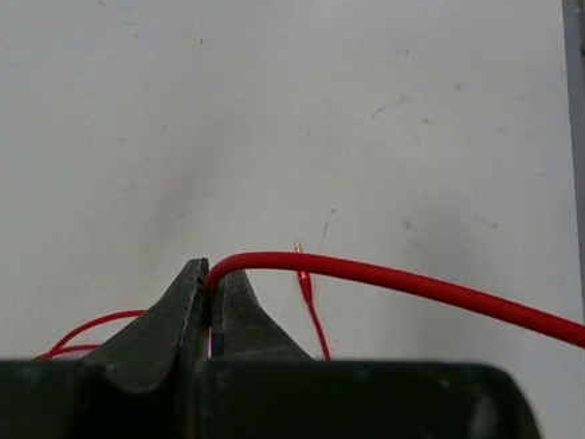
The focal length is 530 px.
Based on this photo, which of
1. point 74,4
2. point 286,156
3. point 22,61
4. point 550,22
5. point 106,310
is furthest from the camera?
point 550,22

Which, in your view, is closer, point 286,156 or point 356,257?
point 356,257

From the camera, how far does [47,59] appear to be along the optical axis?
16.28 inches

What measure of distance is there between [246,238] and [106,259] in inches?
3.42

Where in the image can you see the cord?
(420,286)

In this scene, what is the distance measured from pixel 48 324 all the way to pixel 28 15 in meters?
0.31

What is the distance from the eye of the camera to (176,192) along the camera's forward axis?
13.66 inches

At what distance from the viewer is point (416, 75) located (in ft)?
1.44

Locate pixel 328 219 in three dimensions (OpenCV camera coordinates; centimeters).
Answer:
(2.2, 0.0, 34.6)

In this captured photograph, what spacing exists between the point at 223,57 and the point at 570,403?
34.0 centimetres

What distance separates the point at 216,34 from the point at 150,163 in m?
0.15

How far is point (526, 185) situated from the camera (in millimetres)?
380

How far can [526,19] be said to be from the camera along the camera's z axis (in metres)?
0.50

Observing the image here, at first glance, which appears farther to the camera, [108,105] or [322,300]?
[108,105]

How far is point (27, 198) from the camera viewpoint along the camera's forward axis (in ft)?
1.09

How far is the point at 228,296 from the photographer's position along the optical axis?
114 mm

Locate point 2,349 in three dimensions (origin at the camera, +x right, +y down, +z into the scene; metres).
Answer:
(-0.159, 0.072, 0.273)

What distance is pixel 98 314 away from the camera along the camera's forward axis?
0.29 metres
